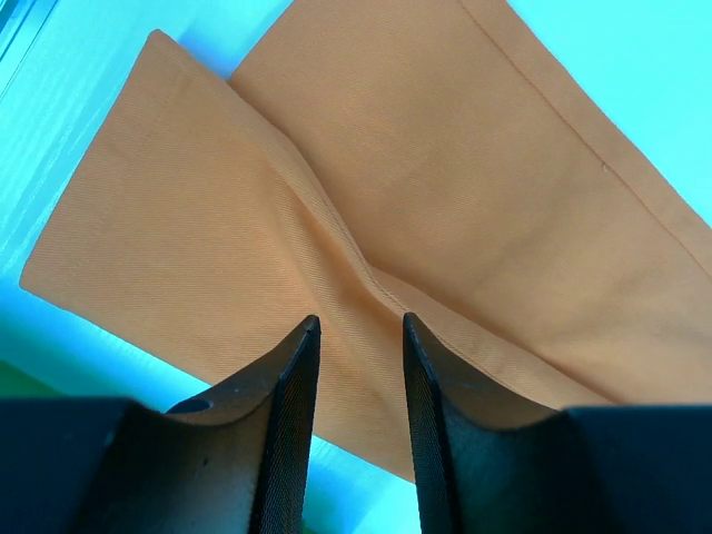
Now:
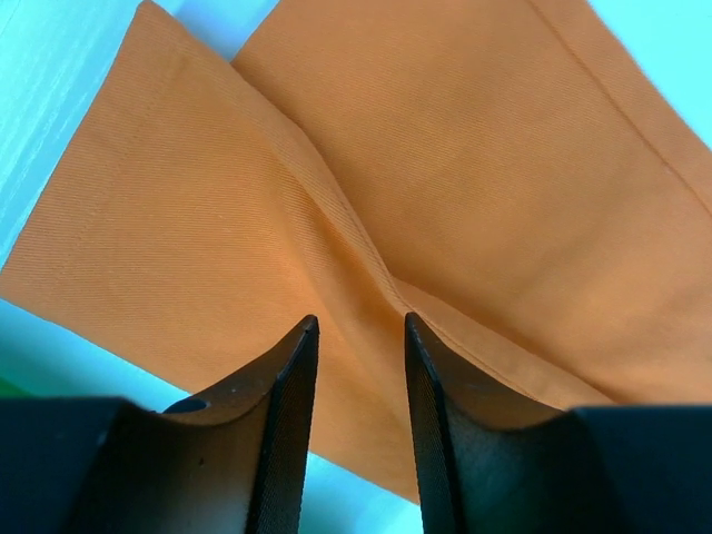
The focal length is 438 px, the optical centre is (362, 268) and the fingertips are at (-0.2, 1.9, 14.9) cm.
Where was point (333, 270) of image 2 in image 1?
[318, 262]
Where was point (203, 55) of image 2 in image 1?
[203, 75]
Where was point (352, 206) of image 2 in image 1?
[334, 205]
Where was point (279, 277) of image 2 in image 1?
[271, 268]
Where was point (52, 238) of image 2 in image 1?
[70, 234]
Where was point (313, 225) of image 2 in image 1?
[301, 222]
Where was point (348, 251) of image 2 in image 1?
[332, 245]
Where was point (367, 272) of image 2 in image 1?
[348, 262]
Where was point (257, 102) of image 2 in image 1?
[250, 115]
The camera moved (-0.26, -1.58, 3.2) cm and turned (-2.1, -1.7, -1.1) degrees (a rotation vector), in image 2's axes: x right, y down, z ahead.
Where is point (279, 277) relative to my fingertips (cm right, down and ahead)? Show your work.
Match in image 1: (271, 268)
Lens distortion: small
Without the rotation = (271, 268) rotated by (2.1, 1.7, 1.1) degrees = (285, 250)
Parallax in y = 250 - 277 = -27 px
Pixels from centre = 250 - 268 = -18 px
Depth = (focal length · move down - pixels from centre · move ahead) / parallax = (438 · (-1.58) - (-18) · 3.2) / (-27) = (-692.04 - (-57.6)) / (-27) = -634.44 / (-27) = 23.5 cm
Right of the camera = (x - centre x) · depth / focal length = (279 - 362) · 23.5 / 438 = -4.5 cm
Down from the camera = (y - centre y) · depth / focal length = (277 - 268) · 23.5 / 438 = 0.5 cm
From the fingertips = (right, down, depth) - fingertips = (-4.5, 0.5, 23.5) - (-0.2, 1.9, 14.9) = (-4.3, -1.4, 8.6) cm
Would the fingertips close on that exact spot? no
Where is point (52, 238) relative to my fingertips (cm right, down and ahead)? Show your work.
Match in image 1: (70, 234)
Lens distortion: small
Without the rotation = (70, 234) rotated by (2.1, 1.7, 1.1) degrees = (88, 213)
Parallax in x = 88 - 52 = 36 px
Pixels from centre = 88 - 362 = -274 px
Depth = (focal length · move right - pixels from centre · move ahead) / parallax = (438 · (-0.26) - (-274) · 3.2) / 36 = (-113.88 - (-876.8)) / 36 = 762.92 / 36 = 21.2 cm
Right of the camera ≈ -15.2 cm
Down from the camera ≈ -1.5 cm
From the fingertips = (right, down, depth) - fingertips = (-15.2, -1.5, 21.2) - (-0.2, 1.9, 14.9) = (-15.0, -3.4, 6.3) cm
Would the fingertips close on that exact spot? no
